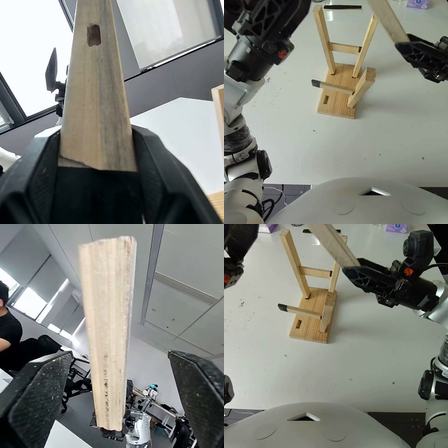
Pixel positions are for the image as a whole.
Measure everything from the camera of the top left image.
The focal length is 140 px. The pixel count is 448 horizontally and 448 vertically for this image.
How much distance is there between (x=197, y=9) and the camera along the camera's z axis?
5.244 ft

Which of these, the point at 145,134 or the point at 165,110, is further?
the point at 165,110

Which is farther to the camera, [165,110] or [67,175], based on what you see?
[165,110]

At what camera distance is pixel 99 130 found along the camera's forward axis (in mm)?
85

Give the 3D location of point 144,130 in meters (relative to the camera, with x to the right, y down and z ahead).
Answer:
(0.020, 0.011, 0.088)

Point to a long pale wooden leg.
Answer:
(95,93)

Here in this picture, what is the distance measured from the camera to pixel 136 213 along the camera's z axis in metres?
0.073

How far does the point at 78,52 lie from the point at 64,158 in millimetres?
77

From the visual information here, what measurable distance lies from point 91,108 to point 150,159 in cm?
4.6

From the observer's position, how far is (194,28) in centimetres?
162.6

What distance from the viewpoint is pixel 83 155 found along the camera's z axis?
8.0cm

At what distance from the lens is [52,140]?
0.074 meters

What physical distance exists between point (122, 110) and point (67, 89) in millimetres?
41

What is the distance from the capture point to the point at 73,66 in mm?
104

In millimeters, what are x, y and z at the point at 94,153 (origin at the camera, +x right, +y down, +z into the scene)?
(-10, 24, 80)

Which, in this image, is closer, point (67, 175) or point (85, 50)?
point (67, 175)

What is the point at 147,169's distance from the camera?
0.225 ft
